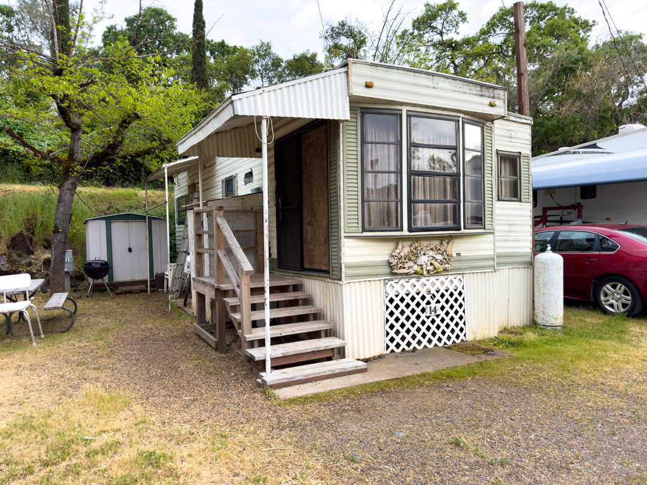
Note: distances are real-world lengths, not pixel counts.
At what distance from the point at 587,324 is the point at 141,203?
15.8 meters

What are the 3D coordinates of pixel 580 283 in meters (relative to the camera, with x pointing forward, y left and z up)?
(7.45, -4.30, -0.68)

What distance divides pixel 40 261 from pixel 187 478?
433 inches

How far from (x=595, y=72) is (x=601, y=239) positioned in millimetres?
14401

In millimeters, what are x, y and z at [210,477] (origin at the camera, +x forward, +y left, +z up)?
(2752, 697, -1455)

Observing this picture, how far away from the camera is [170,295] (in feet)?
33.0

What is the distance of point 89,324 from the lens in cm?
748

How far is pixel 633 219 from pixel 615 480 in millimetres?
8468

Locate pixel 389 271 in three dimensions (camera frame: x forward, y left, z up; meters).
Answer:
(5.34, -0.79, -0.35)

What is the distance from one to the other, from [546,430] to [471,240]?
2.94 m

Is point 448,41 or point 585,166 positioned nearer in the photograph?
point 585,166

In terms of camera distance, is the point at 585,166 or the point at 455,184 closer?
the point at 455,184

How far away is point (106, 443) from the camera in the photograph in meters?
3.17

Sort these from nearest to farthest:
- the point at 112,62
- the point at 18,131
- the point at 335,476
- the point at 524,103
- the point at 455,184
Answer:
the point at 335,476, the point at 455,184, the point at 524,103, the point at 112,62, the point at 18,131

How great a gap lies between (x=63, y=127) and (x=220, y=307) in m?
9.10

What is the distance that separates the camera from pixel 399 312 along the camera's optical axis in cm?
548

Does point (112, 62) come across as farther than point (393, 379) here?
Yes

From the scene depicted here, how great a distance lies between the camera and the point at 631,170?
8.68 meters

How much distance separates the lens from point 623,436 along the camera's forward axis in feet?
10.7

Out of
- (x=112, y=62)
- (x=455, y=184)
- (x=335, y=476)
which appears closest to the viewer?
(x=335, y=476)

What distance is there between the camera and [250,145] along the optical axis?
7004 mm

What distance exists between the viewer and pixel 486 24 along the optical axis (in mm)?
23531

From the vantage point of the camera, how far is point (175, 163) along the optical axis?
9586mm
